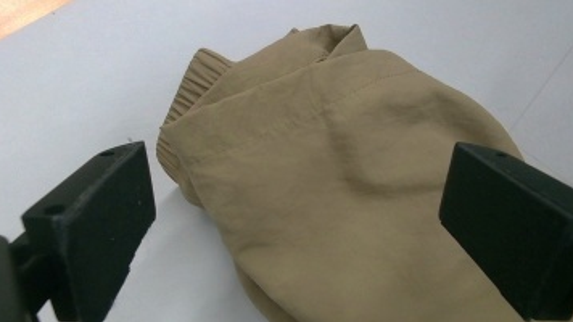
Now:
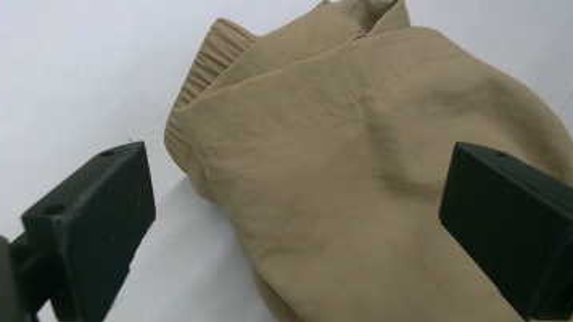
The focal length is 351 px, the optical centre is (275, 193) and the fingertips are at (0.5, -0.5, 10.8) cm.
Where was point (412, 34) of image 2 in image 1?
[367, 56]
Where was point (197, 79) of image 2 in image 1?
[183, 100]
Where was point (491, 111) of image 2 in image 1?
[441, 120]
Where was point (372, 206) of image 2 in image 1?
[337, 205]
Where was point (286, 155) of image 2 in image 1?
[258, 162]
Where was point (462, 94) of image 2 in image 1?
[412, 105]
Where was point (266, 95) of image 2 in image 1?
[240, 112]
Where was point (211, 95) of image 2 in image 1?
[193, 113]
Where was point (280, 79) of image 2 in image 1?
[252, 98]
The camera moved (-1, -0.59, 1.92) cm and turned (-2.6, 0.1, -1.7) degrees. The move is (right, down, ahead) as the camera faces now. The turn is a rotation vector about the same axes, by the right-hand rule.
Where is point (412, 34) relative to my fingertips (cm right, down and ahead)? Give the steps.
Same point in image 1: (367, 56)
Lens distortion: small
With the camera's turn undone = (367, 56) rotated by (2.6, -0.1, 1.7) degrees = (372, 40)
Parallax in x = 372 − 412 = -40 px
Pixels from centre = 372 − 275 = 97 px
Depth = (focal length × move right − pixels from centre × move ahead) ÷ parallax = (351 × (-1) − 97 × 1.92) ÷ (-40) = (-351 − 186.24) ÷ (-40) = -537.24 ÷ (-40) = 13.4 cm
Right of the camera = (x − centre x) × depth ÷ focal length = (412 − 275) × 13.4 ÷ 351 = 5.2 cm
Down from the camera = (y − centre y) × depth ÷ focal length = (34 − 193) × 13.4 ÷ 351 = -6.1 cm
From the fingertips = (right, down, depth) − fingertips = (5.2, -6.1, 13.4) − (0.5, -0.5, 10.8) = (4.7, -5.6, 2.6) cm
Would the fingertips close on that exact spot? no
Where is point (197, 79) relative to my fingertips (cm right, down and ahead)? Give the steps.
Same point in image 1: (183, 100)
Lens distortion: small, but the parallax is too slight for a reliable depth
Estimated depth ≈ 13.7 cm
Right of the camera = (x − centre x) × depth ÷ focal length = (197 − 275) × 13.7 ÷ 351 = -3.0 cm
Down from the camera = (y − centre y) × depth ÷ focal length = (79 − 193) × 13.7 ÷ 351 = -4.4 cm
From the fingertips = (right, down, depth) − fingertips = (-3.0, -4.4, 13.7) − (0.5, -0.5, 10.8) = (-3.5, -3.9, 2.9) cm
Would the fingertips close on that exact spot? no
